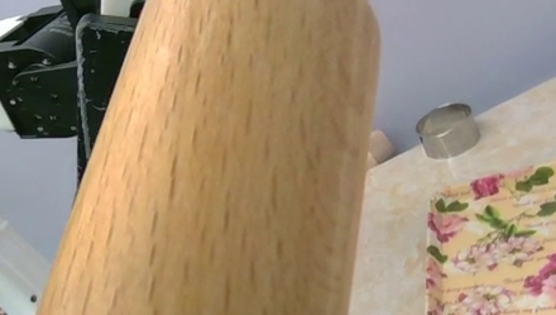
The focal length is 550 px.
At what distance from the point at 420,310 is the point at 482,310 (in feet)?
0.180

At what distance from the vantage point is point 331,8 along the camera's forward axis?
0.110 m

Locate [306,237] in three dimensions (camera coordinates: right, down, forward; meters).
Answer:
(0.004, 0.012, 0.084)

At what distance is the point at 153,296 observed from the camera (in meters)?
0.071

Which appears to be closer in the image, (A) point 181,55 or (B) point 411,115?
(A) point 181,55

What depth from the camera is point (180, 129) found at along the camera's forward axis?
0.283 feet

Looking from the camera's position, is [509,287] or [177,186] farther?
[509,287]

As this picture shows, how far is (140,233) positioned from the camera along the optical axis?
76 mm

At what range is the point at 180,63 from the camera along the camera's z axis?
0.095 m

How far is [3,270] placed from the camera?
0.464 m

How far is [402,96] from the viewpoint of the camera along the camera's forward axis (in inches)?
31.79

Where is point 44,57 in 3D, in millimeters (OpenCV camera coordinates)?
(-123, -53, 281)

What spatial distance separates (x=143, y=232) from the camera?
3.00 inches

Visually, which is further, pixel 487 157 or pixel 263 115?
pixel 487 157

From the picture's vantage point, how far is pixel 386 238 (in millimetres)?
635

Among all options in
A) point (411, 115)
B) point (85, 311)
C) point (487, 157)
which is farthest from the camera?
point (411, 115)

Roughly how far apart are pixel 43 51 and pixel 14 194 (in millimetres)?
580

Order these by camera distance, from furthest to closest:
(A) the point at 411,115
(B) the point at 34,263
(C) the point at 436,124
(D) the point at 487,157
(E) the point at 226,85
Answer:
(A) the point at 411,115 → (C) the point at 436,124 → (D) the point at 487,157 → (B) the point at 34,263 → (E) the point at 226,85

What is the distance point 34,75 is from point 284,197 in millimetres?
243

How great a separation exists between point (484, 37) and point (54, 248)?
69.1 cm

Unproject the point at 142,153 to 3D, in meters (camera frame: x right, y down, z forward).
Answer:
(-0.021, -0.001, 0.085)

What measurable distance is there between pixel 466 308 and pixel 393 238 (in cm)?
14.1
